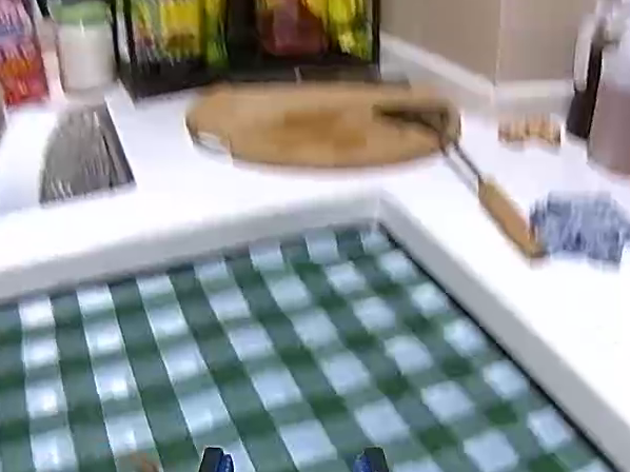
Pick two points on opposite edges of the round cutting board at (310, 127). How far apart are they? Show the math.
Real size ≈ 33.4 cm
Edge pixels: (190, 131), (460, 123)
Size in pixels = √((460 - 190)² + (131 - 123)²) = 270 px
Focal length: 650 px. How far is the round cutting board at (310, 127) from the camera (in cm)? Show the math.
Depth = focal length × real size / size in pixels = 650 × 33.4 / 270 = 80.4 cm
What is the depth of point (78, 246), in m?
0.580
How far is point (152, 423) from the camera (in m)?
0.465
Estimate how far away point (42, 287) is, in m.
0.582
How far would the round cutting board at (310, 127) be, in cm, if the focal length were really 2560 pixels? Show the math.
Depth = focal length × real size / size in pixels = 2560 × 33.4 / 270 = 316.7 cm
